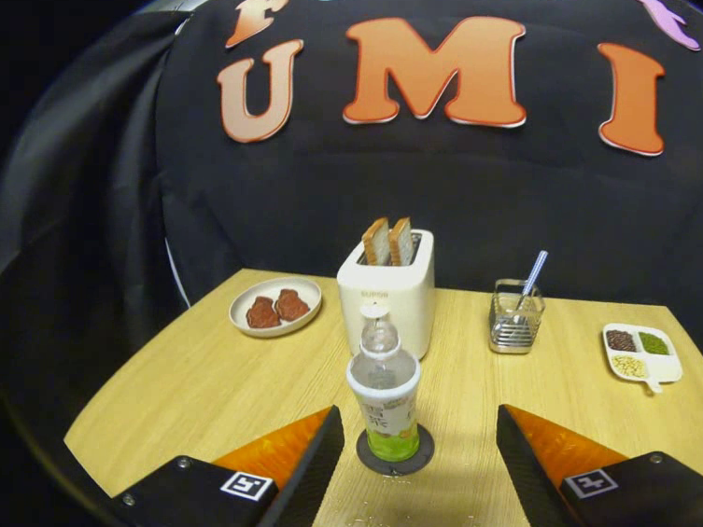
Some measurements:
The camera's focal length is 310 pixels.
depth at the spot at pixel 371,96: 53.2 centimeters
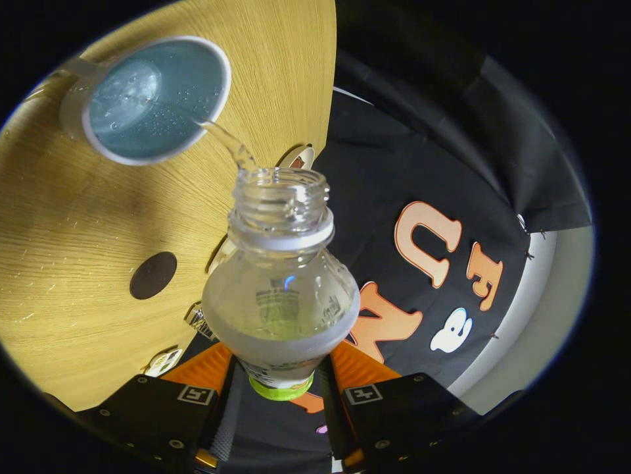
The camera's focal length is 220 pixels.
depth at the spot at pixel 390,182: 79.2 centimeters
